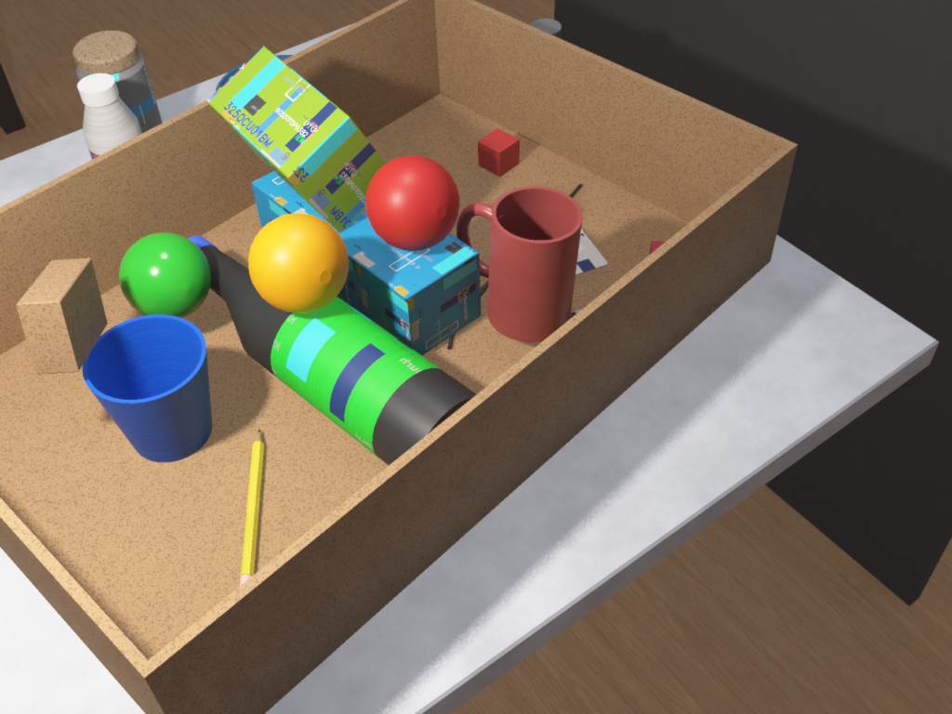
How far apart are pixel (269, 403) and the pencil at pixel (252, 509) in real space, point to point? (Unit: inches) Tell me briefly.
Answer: I'd say 4.1 inches.
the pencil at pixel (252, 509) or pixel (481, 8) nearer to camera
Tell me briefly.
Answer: The pencil at pixel (252, 509) is the nearer one.
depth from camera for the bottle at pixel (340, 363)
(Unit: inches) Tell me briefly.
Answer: Roughly 28.7 inches from the viewpoint.
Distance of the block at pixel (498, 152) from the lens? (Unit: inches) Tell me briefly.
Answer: Maybe 38.1 inches.
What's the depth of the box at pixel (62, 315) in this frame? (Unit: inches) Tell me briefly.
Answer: Roughly 26.6 inches.
